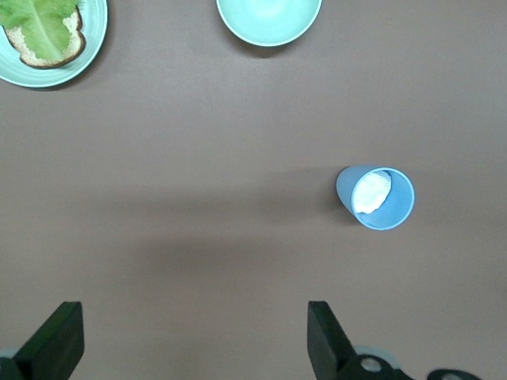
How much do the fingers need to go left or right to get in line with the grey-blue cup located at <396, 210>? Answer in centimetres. 24.0 centimetres to the right, roughly.
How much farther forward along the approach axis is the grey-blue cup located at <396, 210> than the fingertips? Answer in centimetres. Roughly 33.4 centimetres.
